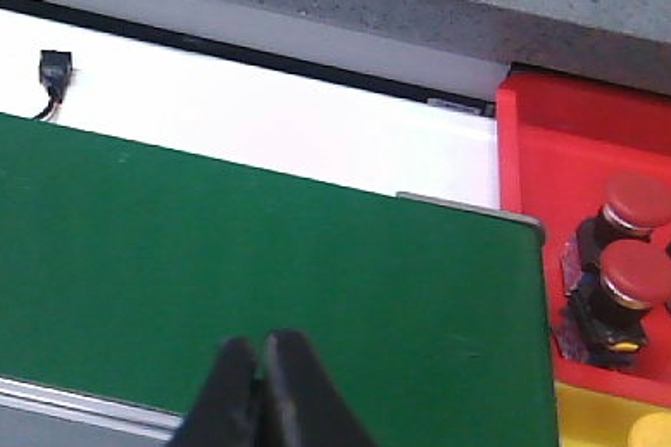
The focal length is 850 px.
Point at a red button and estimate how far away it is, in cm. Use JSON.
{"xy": [637, 268], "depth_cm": 41.6}
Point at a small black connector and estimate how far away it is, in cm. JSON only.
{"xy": [54, 69], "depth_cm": 56.6}
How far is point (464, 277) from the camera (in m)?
0.408
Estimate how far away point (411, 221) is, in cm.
42.9
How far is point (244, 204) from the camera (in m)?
0.422
